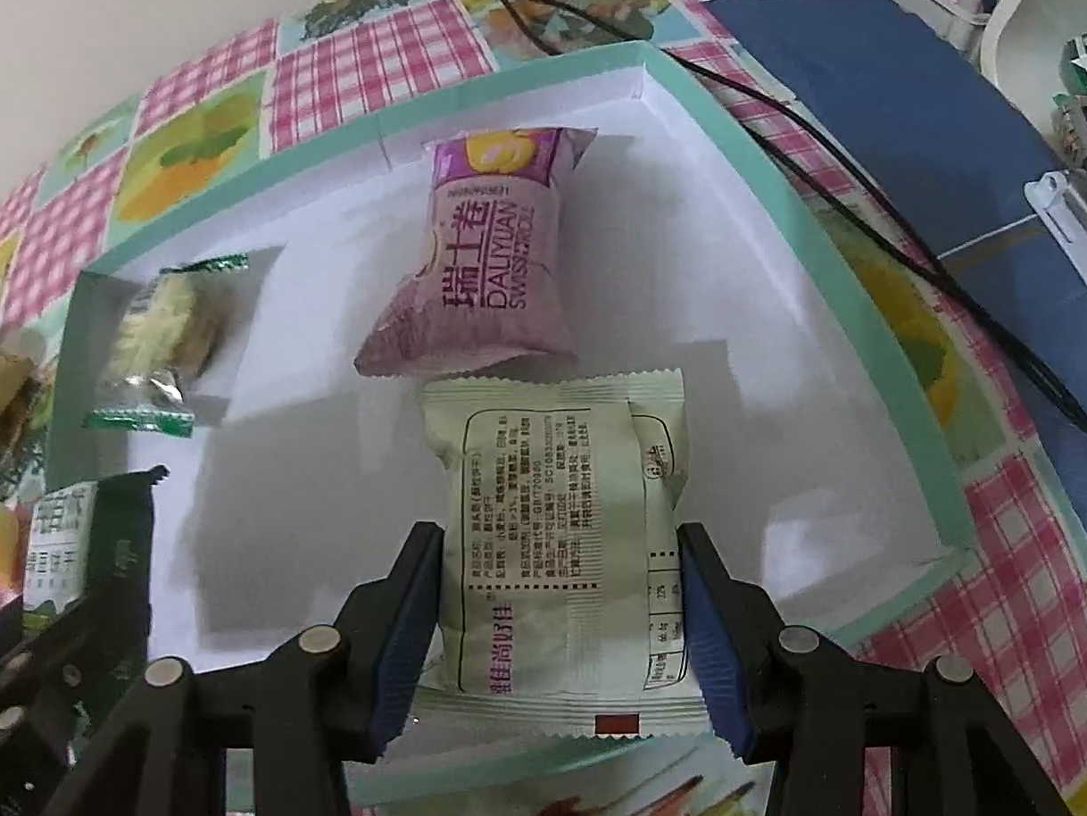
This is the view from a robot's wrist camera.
Compared with panning right, does panning the camera left carry more or less chance of the blue cloth seen at 882,28 blocking the middle of the view?

less

Tearing strips off a print of this image starting at its top, which of the pale snack packet seen at 563,520 or the pink roll packet seen at 493,260 is torn away first?

the pink roll packet

If the blue cloth seen at 882,28 were nudged toward the picture's centre line, which way would it travel, right or left?

left

